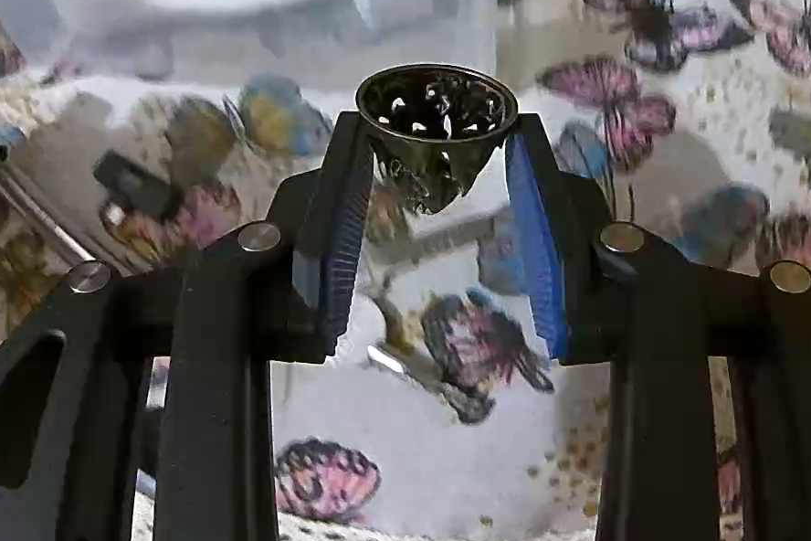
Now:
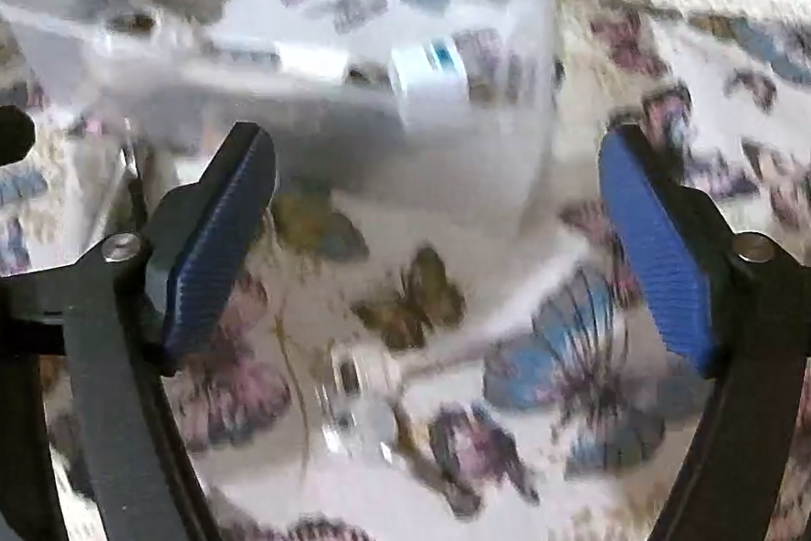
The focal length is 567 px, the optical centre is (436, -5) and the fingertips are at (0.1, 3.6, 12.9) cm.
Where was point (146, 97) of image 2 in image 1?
[115, 36]
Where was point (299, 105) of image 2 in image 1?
[262, 17]
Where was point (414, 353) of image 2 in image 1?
[398, 241]
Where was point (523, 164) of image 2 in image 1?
[493, 38]
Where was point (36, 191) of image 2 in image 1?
[15, 146]
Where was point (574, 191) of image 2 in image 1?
[554, 54]
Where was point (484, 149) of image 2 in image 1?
[451, 28]
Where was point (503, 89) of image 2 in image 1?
out of view
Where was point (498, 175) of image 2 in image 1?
[468, 49]
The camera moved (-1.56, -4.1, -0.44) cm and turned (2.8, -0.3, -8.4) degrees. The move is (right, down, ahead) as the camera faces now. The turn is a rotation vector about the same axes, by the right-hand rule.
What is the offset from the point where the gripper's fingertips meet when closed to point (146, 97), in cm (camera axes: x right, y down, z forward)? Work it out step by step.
Match in image 1: (115, 36)
Lens distortion: too large to triangulate
Estimated depth: about 22.5 cm
Right of the camera: about -12.9 cm
Down from the camera: about 4.5 cm
Offset = (right, down, depth) - fingertips = (-12.9, 4.5, 22.5) - (0.1, 3.6, 12.9) = (-13.0, 0.9, 9.6) cm
Between the fingers? no
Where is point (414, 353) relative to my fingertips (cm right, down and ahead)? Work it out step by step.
Match in image 1: (398, 241)
Lens distortion: too large to triangulate
Estimated depth: about 16.9 cm
Right of the camera: about -0.8 cm
Down from the camera: about 12.5 cm
Offset = (right, down, depth) - fingertips = (-0.8, 12.5, 16.9) - (0.1, 3.6, 12.9) = (-0.9, 8.9, 4.0) cm
Between the fingers? no
